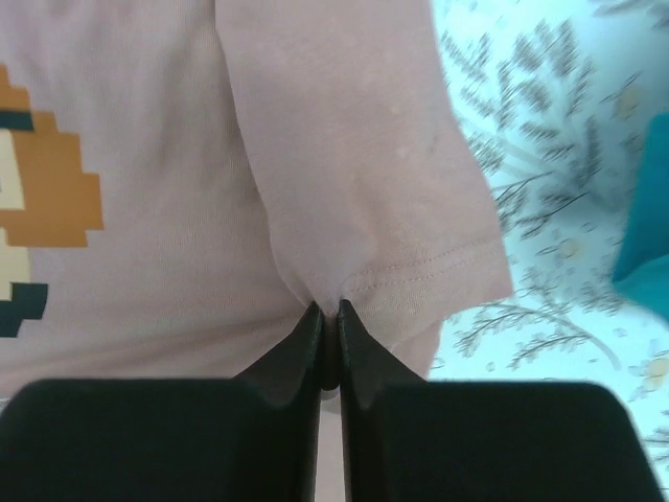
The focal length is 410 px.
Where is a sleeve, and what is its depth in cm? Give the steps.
Position in the image: (374, 192)
Opposite edges: (259, 187), (461, 134)
Apparent span = sqrt((461 - 259)^2 + (187 - 134)^2) = 209 px
True span: about 8.5 cm
Depth = focal length * true span / apparent span = 410 * 8.5 / 209 = 16.7 cm
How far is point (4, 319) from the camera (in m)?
0.157
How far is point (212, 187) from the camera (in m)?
0.156
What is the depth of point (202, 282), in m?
0.162
